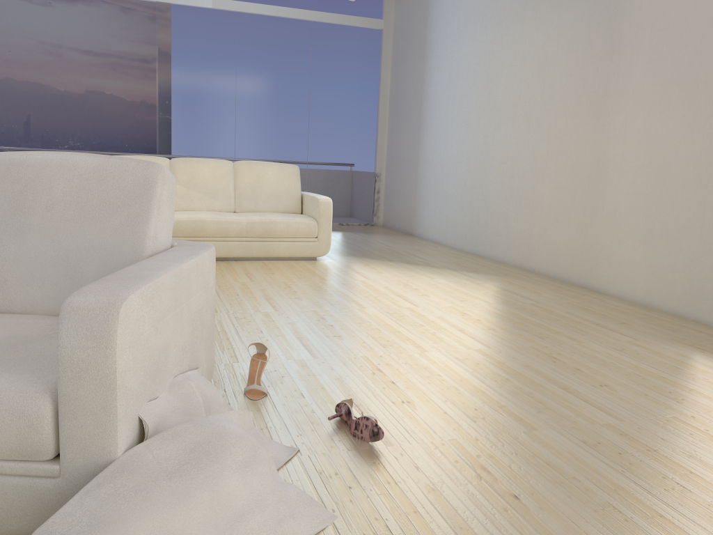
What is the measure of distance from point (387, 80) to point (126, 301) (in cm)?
794

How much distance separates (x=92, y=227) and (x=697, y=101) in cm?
365

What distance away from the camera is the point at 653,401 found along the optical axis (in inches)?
95.6

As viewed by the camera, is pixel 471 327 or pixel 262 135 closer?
pixel 471 327

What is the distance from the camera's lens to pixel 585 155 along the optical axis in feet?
15.8

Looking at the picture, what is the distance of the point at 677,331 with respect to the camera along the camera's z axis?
358cm

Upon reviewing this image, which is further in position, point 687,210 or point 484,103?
point 484,103

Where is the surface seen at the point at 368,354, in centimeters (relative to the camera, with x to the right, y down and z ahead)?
(6, 40, 287)

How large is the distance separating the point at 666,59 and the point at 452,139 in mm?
3016

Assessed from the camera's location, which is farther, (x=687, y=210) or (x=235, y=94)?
(x=235, y=94)

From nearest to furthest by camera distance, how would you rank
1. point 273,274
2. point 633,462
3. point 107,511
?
point 107,511 < point 633,462 < point 273,274

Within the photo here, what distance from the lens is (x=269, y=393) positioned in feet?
7.61

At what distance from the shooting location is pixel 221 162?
5.80 meters

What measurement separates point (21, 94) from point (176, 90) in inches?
222

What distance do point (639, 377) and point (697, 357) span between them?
562mm

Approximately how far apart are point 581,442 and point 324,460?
856 millimetres

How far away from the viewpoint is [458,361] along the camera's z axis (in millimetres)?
2817

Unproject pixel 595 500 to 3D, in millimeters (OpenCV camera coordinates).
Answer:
(646, 629, 1667)

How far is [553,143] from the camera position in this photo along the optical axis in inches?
204

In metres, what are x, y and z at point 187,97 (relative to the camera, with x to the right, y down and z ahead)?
(-2.17, -2.19, 7.94)

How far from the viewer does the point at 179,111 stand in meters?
7.94

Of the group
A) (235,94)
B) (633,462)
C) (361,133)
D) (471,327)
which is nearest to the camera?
(633,462)

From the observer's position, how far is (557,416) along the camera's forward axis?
7.34 ft
